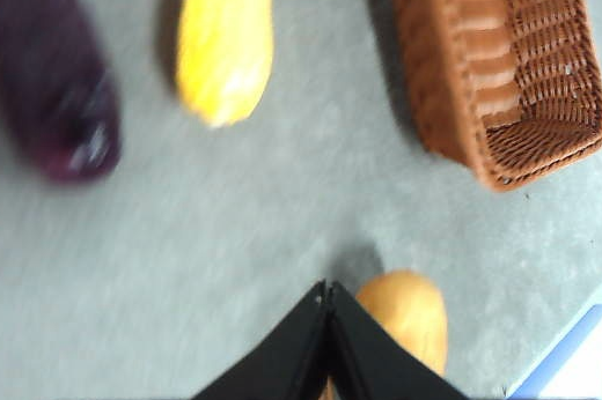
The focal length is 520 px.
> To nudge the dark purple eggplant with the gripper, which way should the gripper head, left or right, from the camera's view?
left
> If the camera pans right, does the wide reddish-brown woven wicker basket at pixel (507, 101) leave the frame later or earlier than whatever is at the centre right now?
later
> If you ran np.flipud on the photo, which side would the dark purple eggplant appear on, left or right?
left
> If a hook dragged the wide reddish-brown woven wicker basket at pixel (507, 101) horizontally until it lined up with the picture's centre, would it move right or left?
left
